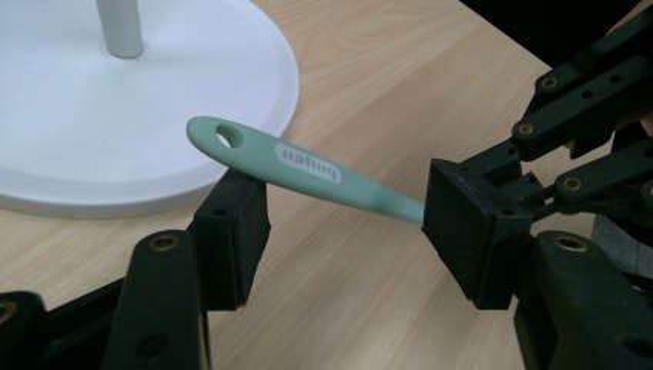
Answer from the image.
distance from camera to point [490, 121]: 29.6 centimeters
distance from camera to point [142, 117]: 17.3 centimeters
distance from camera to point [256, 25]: 24.3 centimeters
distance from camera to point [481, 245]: 7.8 centimeters
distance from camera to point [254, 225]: 8.9 centimeters
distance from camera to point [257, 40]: 23.5 centimeters
